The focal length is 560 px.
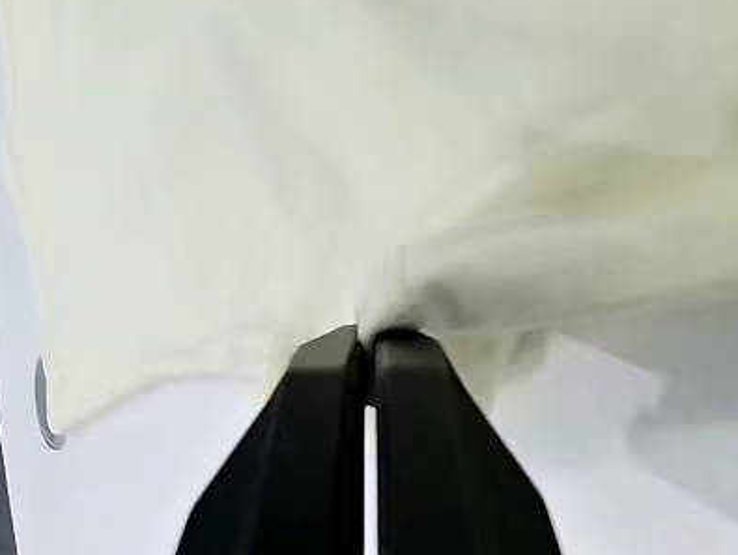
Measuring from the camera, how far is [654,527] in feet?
0.371

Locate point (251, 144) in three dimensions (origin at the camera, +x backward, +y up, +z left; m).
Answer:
(-0.213, 0.047, 0.042)

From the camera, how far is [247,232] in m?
0.216

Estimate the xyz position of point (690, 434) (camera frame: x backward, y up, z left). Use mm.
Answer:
(-109, -32, -66)

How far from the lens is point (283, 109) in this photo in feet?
0.653

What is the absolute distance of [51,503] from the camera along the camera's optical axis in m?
0.369

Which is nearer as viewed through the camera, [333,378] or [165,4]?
[333,378]

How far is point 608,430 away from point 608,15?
0.298 feet

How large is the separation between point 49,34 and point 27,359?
0.203m

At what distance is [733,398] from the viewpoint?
0.344 ft

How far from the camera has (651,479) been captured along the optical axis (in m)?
0.114

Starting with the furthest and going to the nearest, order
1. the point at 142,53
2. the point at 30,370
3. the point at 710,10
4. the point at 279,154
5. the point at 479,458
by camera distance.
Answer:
the point at 30,370, the point at 142,53, the point at 279,154, the point at 710,10, the point at 479,458

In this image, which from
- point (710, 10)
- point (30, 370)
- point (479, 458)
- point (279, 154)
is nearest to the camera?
point (479, 458)

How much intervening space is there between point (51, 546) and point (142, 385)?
181 mm

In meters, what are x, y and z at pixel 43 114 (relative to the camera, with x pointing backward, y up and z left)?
(-0.354, 0.093, 0.188)

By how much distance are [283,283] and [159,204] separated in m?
0.095

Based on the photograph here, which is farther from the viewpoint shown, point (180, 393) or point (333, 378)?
point (180, 393)

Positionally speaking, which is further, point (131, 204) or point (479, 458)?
point (131, 204)

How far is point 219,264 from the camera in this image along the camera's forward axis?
230 millimetres

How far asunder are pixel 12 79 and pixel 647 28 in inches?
15.65

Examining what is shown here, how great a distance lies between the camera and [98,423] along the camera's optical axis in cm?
31.7

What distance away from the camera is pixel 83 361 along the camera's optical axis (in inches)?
12.84
